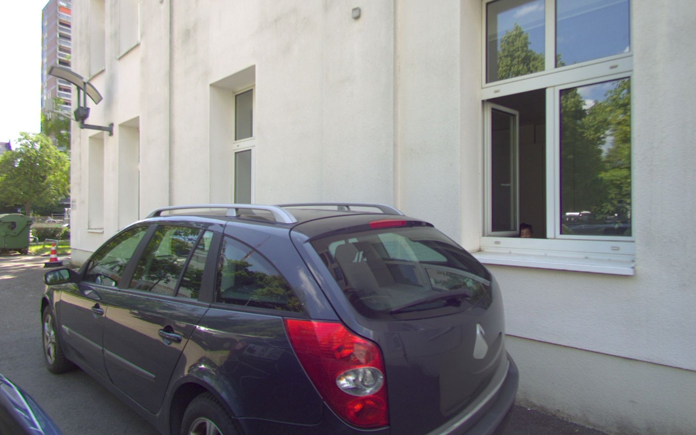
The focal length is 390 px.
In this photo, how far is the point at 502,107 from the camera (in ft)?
11.8

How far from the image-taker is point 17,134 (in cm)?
5200

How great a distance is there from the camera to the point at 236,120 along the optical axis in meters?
6.06

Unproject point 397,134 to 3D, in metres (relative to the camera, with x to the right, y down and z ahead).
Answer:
(0.44, -0.72, 3.50)

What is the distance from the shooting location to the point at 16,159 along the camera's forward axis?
50.2m

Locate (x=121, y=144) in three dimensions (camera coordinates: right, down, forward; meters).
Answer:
(-4.85, -1.51, 8.18)

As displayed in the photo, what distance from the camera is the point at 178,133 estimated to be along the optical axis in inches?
255

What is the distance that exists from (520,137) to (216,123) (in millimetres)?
4211

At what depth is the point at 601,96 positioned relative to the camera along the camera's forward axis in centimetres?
607

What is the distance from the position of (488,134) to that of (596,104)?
4292 millimetres

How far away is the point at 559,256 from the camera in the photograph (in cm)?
310

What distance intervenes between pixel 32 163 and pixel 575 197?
6857 cm

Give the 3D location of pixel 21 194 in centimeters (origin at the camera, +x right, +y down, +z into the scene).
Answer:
(-4397, -298, 5115)

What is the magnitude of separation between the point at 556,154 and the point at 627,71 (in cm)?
70

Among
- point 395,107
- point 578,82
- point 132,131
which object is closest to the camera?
point 578,82

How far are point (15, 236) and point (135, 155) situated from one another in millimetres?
8969

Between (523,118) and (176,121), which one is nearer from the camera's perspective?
(523,118)

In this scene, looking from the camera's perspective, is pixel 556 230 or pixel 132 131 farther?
pixel 132 131

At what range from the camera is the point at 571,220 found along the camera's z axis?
3.09 m

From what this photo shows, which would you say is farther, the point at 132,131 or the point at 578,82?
the point at 132,131

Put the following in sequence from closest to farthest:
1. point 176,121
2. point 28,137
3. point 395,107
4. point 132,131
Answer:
point 395,107 → point 176,121 → point 132,131 → point 28,137

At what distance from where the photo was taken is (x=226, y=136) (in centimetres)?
594

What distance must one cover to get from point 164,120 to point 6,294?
4143 mm
